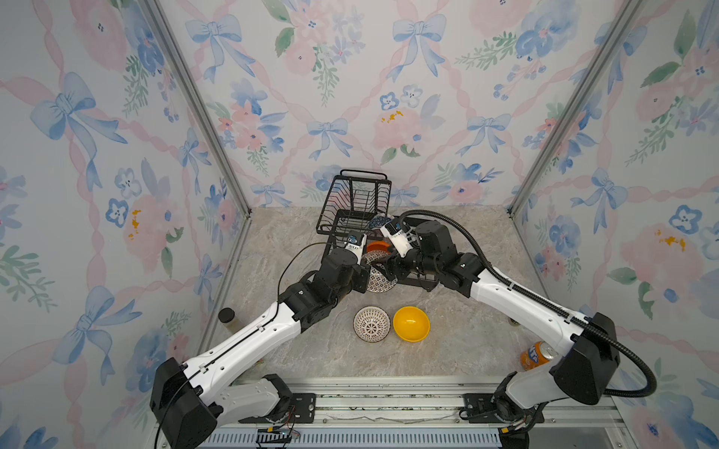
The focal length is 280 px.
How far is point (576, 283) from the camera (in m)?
0.904
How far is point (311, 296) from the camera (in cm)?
53.4
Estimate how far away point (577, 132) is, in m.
0.908
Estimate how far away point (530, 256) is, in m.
1.140
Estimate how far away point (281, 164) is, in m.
1.086
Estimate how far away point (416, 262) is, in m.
0.658
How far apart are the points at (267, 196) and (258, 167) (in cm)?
15.2
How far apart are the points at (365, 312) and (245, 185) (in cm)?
72.9
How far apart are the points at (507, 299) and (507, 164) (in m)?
0.783
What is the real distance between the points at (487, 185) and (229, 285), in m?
1.095
